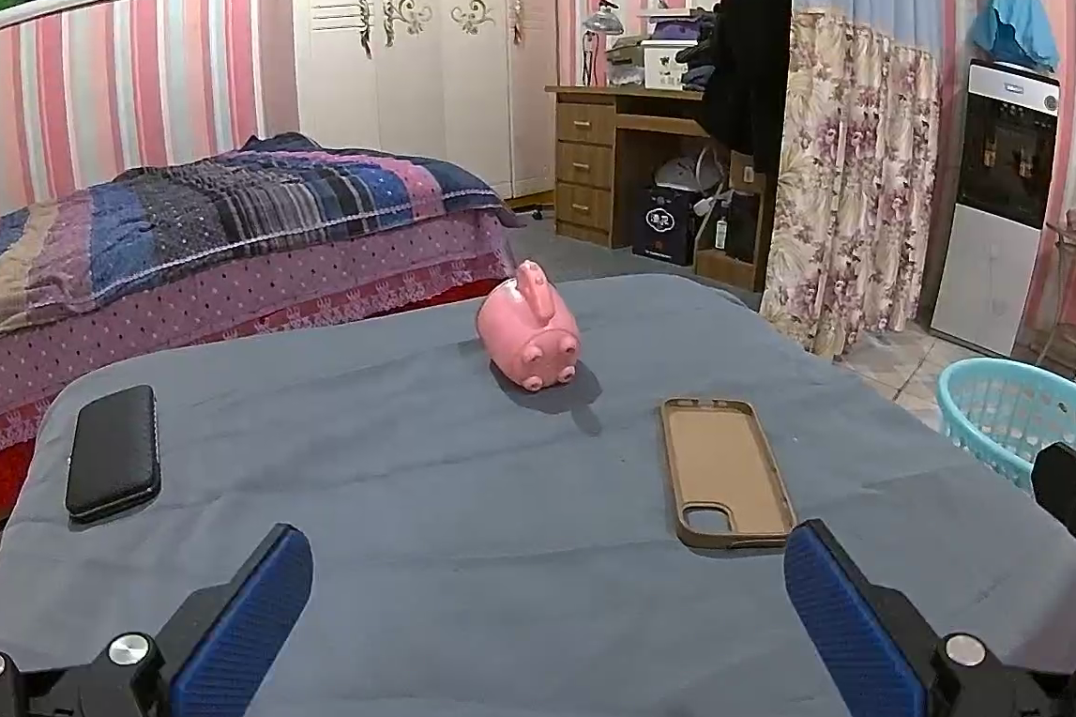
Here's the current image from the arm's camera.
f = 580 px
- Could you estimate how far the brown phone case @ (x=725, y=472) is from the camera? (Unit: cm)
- 36.9 centimetres
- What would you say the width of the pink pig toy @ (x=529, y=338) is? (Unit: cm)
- 7.6 centimetres
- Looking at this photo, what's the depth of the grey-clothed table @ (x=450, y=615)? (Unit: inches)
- 10.7 inches
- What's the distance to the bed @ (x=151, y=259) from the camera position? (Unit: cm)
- 96.6 centimetres
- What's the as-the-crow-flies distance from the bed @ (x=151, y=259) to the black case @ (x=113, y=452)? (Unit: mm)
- 825 millimetres
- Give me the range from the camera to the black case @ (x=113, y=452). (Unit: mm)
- 349 millimetres
